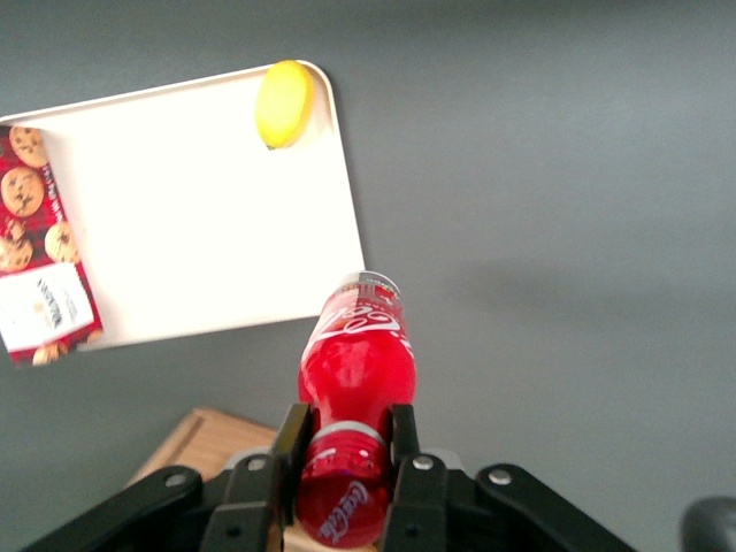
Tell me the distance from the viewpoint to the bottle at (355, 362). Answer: 6.2 inches
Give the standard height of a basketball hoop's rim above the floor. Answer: A standard basketball rim is 10 feet, or about 3.05 metres, above the floor.
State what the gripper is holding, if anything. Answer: A red Coca-Cola bottle.
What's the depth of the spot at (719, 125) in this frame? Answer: 17.0 inches
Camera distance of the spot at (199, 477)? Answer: 4.2 inches
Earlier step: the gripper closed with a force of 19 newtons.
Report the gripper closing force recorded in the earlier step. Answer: The gripper closed with a force of 19 newtons.
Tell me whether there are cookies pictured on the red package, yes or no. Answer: Yes, there are.
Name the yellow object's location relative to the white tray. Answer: On the tray, in a corner.
